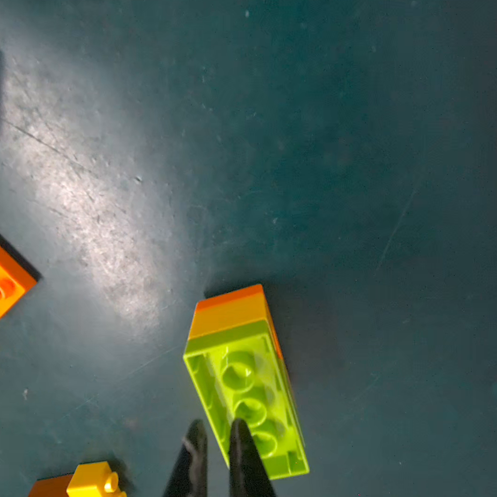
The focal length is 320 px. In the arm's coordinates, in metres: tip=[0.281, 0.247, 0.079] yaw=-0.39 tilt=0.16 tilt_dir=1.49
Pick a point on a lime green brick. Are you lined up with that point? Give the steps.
Lime green brick: pixel (245, 394)
Going straight down, the gripper lands at: (217, 379)
Offset right in the picture ≈ 0.010 m
Offset up in the picture ≈ -0.004 m
Picture right, in the arm's axes = (cos(yaw), sin(yaw)) = (cos(-0.39), sin(-0.39)) = (0.925, -0.380)
Picture up, in the arm's axes = (-sin(yaw), cos(yaw)) = (0.380, 0.925)
Move = offset right · picture right + offset up · picture up = 0.010 · (0.925, -0.380) + (-0.004) · (0.380, 0.925) = (0.008, -0.007) m
Target = tip + move = (0.281, 0.247) + (0.008, -0.007) = (0.289, 0.240) m
Length of the move = √(0.008² + (-0.007)²) = 0.011 m
Lined up (within 0.02 m)? 0.011 < 0.02, so yes
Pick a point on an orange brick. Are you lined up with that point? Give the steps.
Orange brick: pixel (227, 312)
Going straight down, the gripper lands at: (217, 379)
Offset right in the picture ≈ 0.003 m
Offset up in the picture ≈ 0.016 m
Picture right, in the arm's axes = (cos(yaw), sin(yaw)) = (cos(-0.39), sin(-0.39)) = (0.925, -0.380)
Picture up, in the arm's axes = (-sin(yaw), cos(yaw)) = (0.380, 0.925)
Move = offset right · picture right + offset up · picture up = 0.003 · (0.925, -0.380) + 0.016 · (0.380, 0.925) = (0.009, 0.014) m
Target = tip + move = (0.281, 0.247) + (0.009, 0.014) = (0.290, 0.261) m
Length of the move = √(0.009² + 0.014²) = 0.017 m
Lined up (within 0.02 m)? 0.017 < 0.02, so yes
